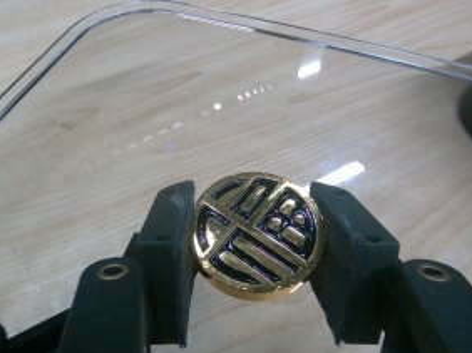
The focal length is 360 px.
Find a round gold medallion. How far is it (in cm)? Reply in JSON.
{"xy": [258, 230], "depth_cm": 9.2}
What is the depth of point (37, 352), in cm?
6.5
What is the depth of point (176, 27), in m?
0.279
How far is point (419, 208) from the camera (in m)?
0.184
